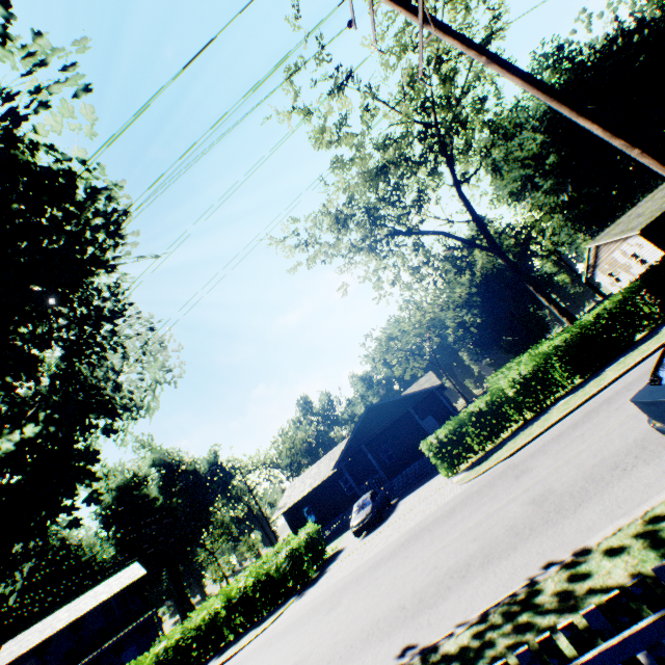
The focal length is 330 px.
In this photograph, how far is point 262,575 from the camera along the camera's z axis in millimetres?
19250

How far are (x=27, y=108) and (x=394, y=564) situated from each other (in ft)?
51.7

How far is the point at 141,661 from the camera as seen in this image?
1922 cm

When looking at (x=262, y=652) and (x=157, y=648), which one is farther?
(x=157, y=648)

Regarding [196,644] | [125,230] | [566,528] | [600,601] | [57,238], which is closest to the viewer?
[600,601]

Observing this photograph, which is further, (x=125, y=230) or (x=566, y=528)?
(x=125, y=230)

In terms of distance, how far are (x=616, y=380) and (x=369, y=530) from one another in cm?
1559

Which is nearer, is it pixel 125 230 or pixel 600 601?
pixel 600 601

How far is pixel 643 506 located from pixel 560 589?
2000 mm

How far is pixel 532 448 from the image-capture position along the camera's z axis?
12.2 meters

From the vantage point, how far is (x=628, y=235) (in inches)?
1096

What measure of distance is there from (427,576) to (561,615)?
5006mm

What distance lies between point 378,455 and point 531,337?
1518 inches

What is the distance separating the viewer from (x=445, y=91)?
1894 cm

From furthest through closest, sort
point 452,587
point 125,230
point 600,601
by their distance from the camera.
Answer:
point 125,230, point 452,587, point 600,601

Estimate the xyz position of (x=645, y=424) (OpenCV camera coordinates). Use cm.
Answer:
(725, 213, 769)

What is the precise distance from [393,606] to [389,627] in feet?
2.84

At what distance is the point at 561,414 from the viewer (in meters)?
13.1

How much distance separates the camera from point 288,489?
124 feet

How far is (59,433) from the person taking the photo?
10.1 m

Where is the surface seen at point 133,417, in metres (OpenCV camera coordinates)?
(-10.46, 4.45, 17.48)

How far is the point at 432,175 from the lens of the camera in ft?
72.7

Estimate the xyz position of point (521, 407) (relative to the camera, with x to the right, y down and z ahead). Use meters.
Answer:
(9.56, 3.82, 16.86)
